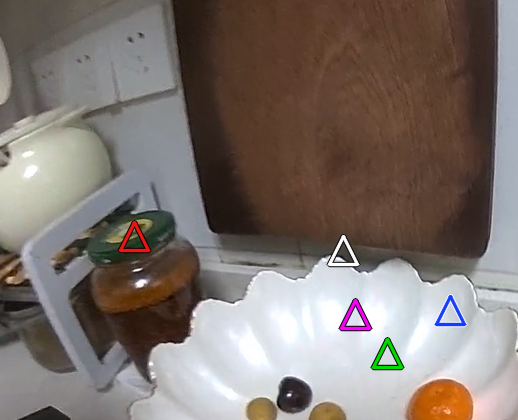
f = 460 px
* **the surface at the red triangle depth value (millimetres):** 379
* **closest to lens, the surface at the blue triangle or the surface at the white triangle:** surface at the blue triangle
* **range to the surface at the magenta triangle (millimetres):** 396
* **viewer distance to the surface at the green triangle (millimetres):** 368
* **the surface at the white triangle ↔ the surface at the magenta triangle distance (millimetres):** 64
